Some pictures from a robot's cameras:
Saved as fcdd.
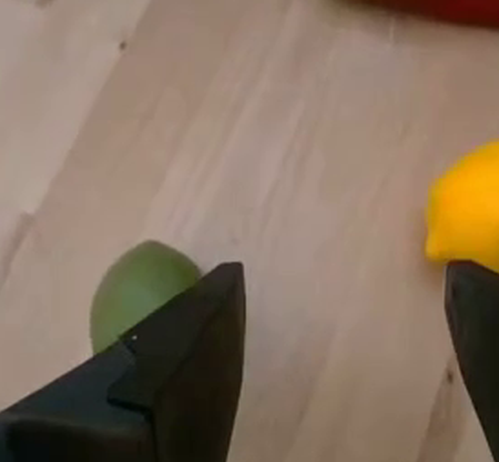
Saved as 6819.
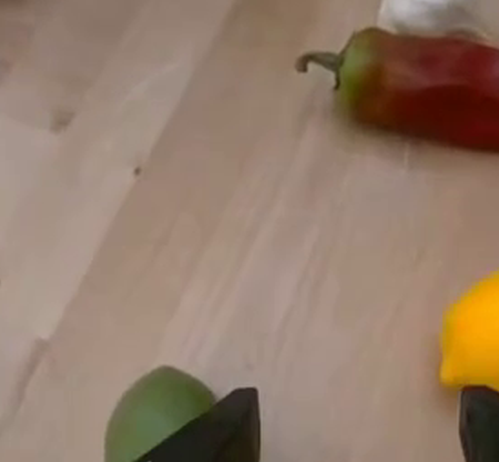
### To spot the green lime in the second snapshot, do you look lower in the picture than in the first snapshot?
yes

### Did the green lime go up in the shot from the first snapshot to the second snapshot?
no

